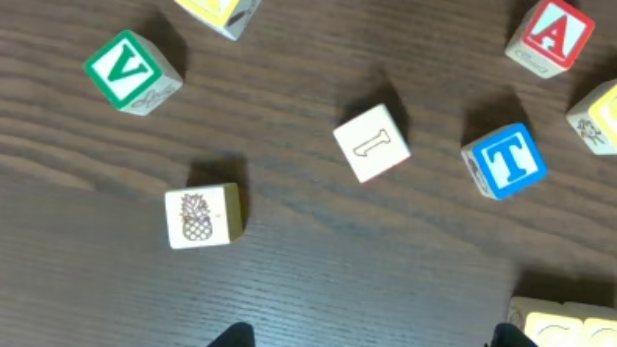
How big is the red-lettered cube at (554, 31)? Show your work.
Real size ≈ 3.6 cm
Edges: (531, 69), (570, 7)
Size in pixels = √((570 − 531)² + (69 − 7)²) = 73 px
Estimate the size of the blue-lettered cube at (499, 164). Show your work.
Real size ≈ 3.4 cm
Edges: (474, 177), (534, 147)
Size in pixels = √((534 − 474)² + (177 − 147)²) = 67 px
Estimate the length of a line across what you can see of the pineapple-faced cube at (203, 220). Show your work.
Real size ≈ 2.9 cm
Edges: (200, 188), (207, 245)
Size in pixels = √((207 − 200)² + (245 − 188)²) = 57 px
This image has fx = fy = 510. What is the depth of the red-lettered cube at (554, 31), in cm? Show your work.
Depth = focal length × real size ÷ size in pixels = 510 × 3.6 ÷ 73 = 25.2 cm
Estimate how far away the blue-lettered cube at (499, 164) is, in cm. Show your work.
Depth = focal length × real size ÷ size in pixels = 510 × 3.4 ÷ 67 = 25.9 cm
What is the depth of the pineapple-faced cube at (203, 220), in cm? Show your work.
Depth = focal length × real size ÷ size in pixels = 510 × 2.9 ÷ 57 = 25.9 cm
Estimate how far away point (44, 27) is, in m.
0.282
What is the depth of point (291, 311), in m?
0.288
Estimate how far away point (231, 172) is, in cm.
28.6
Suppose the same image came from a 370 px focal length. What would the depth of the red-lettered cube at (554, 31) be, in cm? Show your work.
Depth = focal length × real size ÷ size in pixels = 370 × 3.6 ÷ 73 = 18.2 cm
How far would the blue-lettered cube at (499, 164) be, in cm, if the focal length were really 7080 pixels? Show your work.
Depth = focal length × real size ÷ size in pixels = 7080 × 3.4 ÷ 67 = 359.3 cm
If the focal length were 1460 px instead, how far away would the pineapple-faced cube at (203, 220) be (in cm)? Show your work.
Depth = focal length × real size ÷ size in pixels = 1460 × 2.9 ÷ 57 = 74.3 cm
